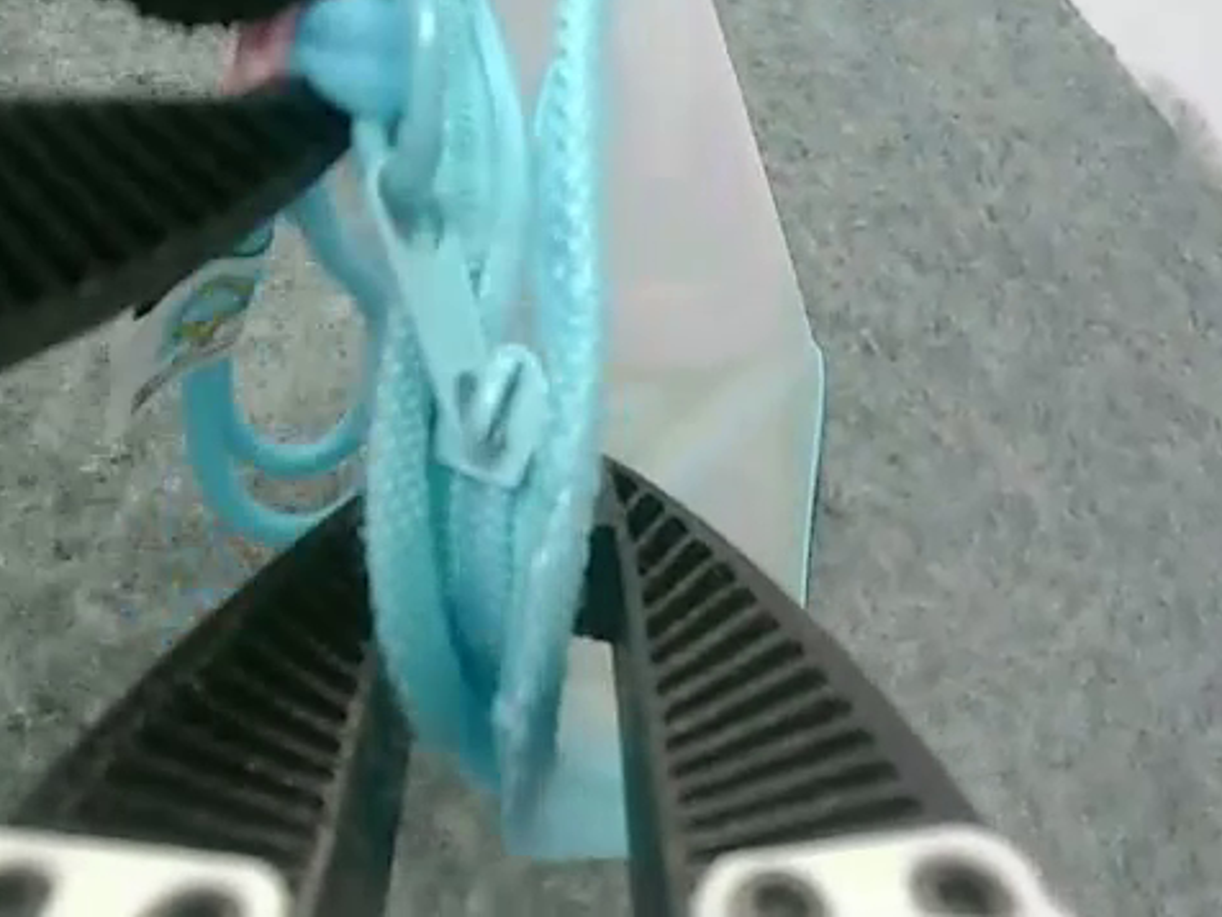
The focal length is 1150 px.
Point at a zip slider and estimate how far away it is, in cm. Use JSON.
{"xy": [489, 389], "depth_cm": 10.3}
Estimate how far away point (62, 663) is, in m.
0.22
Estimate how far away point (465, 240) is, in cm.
10.4
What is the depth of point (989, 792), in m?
0.29
